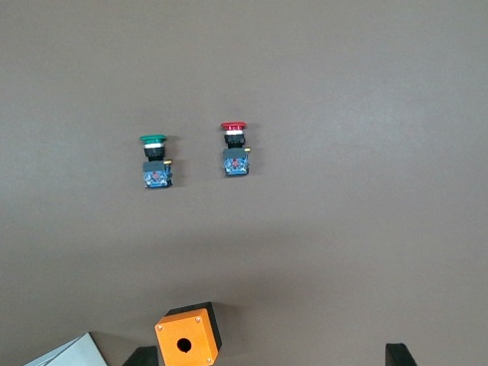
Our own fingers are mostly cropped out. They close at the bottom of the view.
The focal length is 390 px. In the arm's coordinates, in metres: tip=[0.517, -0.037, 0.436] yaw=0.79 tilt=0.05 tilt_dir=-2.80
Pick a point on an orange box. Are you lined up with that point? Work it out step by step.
Orange box: pixel (186, 338)
Going straight down, the gripper lands at: (301, 222)
Error right in the image ≈ -0.170 m
Error up in the image ≈ -0.162 m
Image right, in the arm's axes = (cos(yaw), sin(yaw)) = (cos(0.79), sin(0.79)) = (0.704, 0.710)
Image up, in the arm's axes = (-sin(yaw), cos(yaw)) = (-0.710, 0.704)
Move = error right * image right + error up * image up = -0.170 * (0.704, 0.710) + (-0.162) * (-0.710, 0.704) = (-0.005, -0.235) m
Target = tip + move = (0.517, -0.037) + (-0.005, -0.235) = (0.512, -0.272) m
Distance to move = sqrt((-0.005)^2 + (-0.235)^2) = 0.235 m
Lined up (within 0.02 m)? 0.235 >= 0.02, so no
